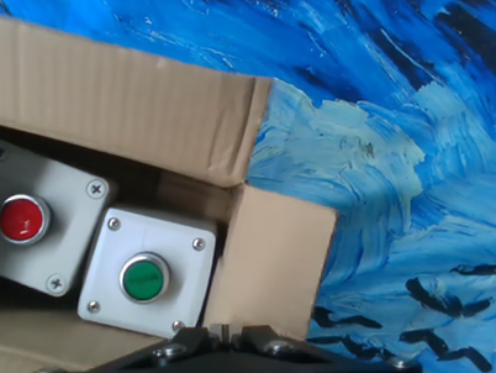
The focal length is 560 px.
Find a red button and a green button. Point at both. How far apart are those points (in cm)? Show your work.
Red button: at (22, 220), depth ≈ 31.5 cm
Green button: at (141, 277), depth ≈ 32.8 cm
Offset in the image plane ≈ 7.3 cm
Depth offset = 32.8 - 31.5 = 1.3 cm
Straight-line distance = √(offset in the image plane² + depth offset²) = √(7.3² + 1.3²) = 7.4 cm
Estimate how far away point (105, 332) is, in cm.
33.2
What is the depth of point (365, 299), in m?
0.41
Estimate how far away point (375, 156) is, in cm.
42.2
